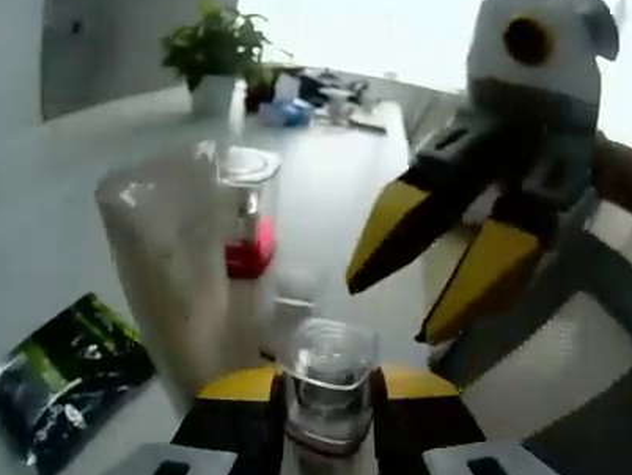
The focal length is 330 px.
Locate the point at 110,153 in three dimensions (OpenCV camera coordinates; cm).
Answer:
(-42.1, -16.9, 57.6)

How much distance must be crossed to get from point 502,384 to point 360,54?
2.200m

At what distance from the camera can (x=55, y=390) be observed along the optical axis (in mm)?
169

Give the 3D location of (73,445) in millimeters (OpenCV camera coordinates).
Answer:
(-159, 139, 143)

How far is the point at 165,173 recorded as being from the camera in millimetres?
81

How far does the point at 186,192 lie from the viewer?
93 mm

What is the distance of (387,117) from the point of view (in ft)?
3.986

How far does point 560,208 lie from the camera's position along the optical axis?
3.89 inches

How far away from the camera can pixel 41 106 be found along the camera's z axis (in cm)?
199.2

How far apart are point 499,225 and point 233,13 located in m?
1.066

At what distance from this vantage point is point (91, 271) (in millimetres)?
290

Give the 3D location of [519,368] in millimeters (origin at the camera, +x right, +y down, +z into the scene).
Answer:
(148, 97, 197)

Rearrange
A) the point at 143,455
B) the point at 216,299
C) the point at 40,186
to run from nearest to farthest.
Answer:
the point at 143,455, the point at 216,299, the point at 40,186

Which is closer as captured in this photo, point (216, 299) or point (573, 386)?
point (216, 299)

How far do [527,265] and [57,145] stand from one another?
89.1 centimetres

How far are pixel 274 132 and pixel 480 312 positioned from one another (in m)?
0.787

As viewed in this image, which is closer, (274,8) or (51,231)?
(51,231)

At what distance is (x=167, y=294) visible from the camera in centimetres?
8.6

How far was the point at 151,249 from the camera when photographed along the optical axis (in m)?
0.078

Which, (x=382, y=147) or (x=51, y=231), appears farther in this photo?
(x=382, y=147)

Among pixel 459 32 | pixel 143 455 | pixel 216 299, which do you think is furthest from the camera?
pixel 459 32

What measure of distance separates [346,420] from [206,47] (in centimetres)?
97.5

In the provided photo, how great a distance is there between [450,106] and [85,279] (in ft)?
7.057
